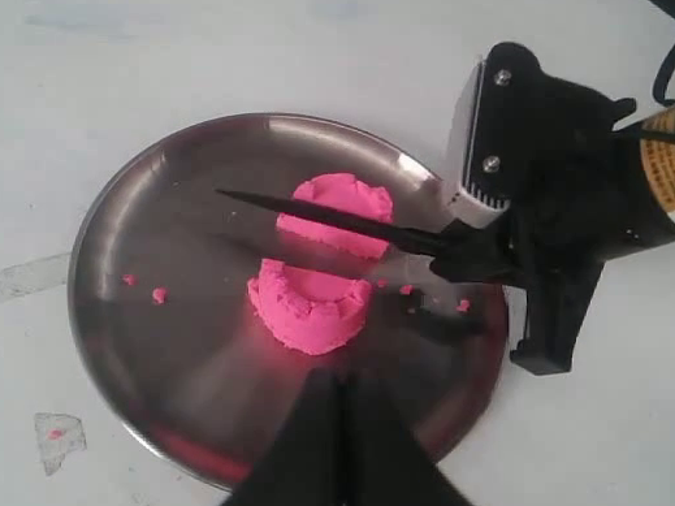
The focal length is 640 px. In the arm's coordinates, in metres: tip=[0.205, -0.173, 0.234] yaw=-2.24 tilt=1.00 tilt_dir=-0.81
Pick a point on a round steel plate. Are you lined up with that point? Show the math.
Round steel plate: pixel (169, 379)
Going straight down, the gripper lands: below the picture
Error right in the picture ≈ -0.045 m
Error up in the picture ≈ 0.099 m
Picture right, in the arm's axes = (cos(yaw), sin(yaw)) = (cos(-2.24), sin(-2.24)) = (-0.620, -0.784)
Picture up, in the arm's axes = (-sin(yaw), cos(yaw)) = (0.784, -0.620)
Move = error right × picture right + error up × picture up = -0.045 × (-0.620, -0.784) + 0.099 × (0.784, -0.620) = (0.106, -0.026) m
Goal = tip + move = (0.205, -0.173) + (0.106, -0.026) = (0.311, -0.199) m
Distance to move = √(0.106² + (-0.026)²) = 0.109 m
Lined up (within 0.02 m)? 0.109 ≥ 0.02, so no
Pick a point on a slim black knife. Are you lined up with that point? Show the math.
Slim black knife: pixel (337, 220)
Going straight down, the gripper lands: below the picture
Error right in the picture ≈ 0.030 m
Error up in the picture ≈ 0.167 m
Picture right, in the arm's axes = (cos(yaw), sin(yaw)) = (cos(-2.24), sin(-2.24)) = (-0.620, -0.784)
Picture up, in the arm's axes = (-sin(yaw), cos(yaw)) = (0.784, -0.620)
Move = error right × picture right + error up × picture up = 0.030 × (-0.620, -0.784) + 0.167 × (0.784, -0.620) = (0.112, -0.127) m
Goal = tip + move = (0.205, -0.173) + (0.112, -0.127) = (0.317, -0.300) m
Distance to move = √(0.112² + (-0.127)²) = 0.169 m
Lined up (within 0.02 m)? 0.169 ≥ 0.02, so no
